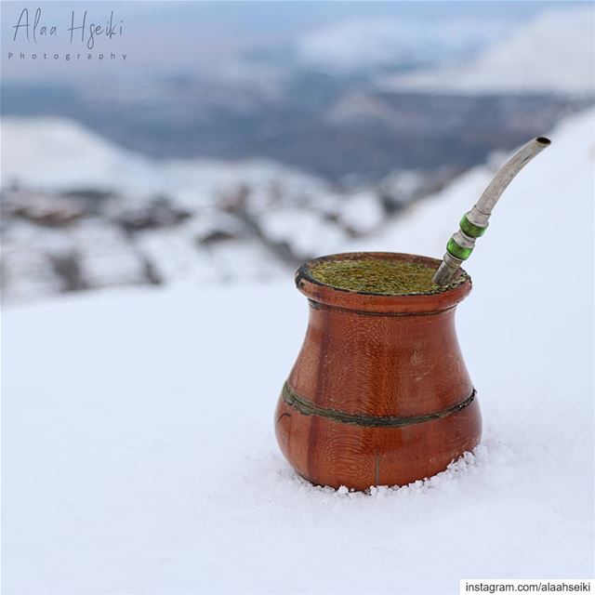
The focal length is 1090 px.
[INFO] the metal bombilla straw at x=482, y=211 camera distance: 44.5 cm
